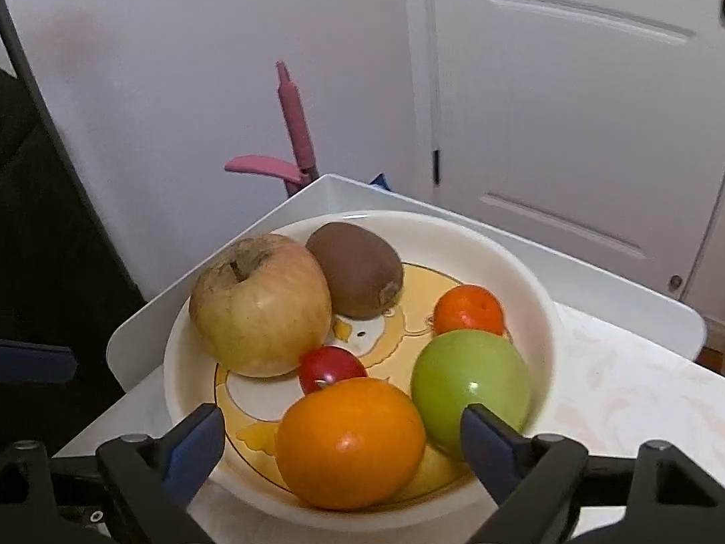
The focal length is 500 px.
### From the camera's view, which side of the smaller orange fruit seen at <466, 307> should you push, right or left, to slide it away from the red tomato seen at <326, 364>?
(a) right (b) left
b

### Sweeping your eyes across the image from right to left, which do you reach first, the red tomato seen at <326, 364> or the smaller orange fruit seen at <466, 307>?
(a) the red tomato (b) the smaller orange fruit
b

